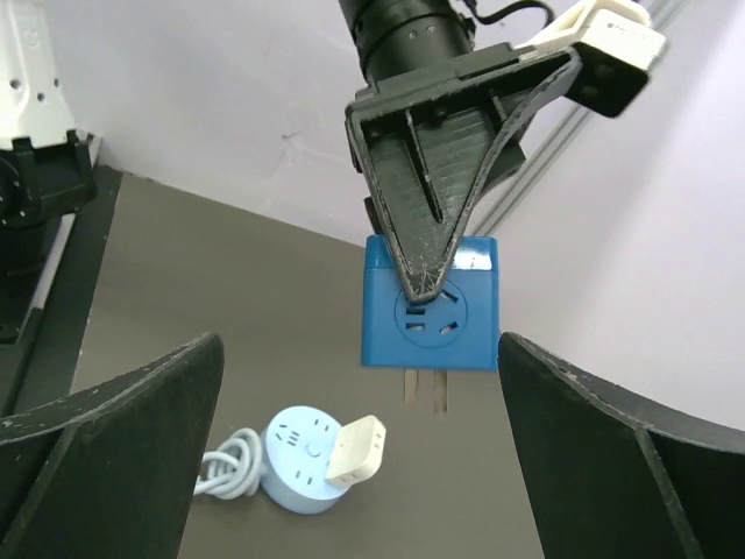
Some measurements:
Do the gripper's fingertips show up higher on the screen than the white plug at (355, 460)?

Yep.

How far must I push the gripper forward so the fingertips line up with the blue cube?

In the gripper's forward direction, the gap from the tips to the blue cube measures 27 millimeters.

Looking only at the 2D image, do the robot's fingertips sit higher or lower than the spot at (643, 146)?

The robot's fingertips are lower in the 2D image.

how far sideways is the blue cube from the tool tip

To line the gripper up with the blue cube, it needs to move 37 millimeters to the right.

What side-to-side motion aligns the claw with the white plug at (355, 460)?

Measured sideways from the fingers, the position of the white plug at (355, 460) is 11 millimeters to the left.

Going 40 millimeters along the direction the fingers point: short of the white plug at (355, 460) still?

Yep.

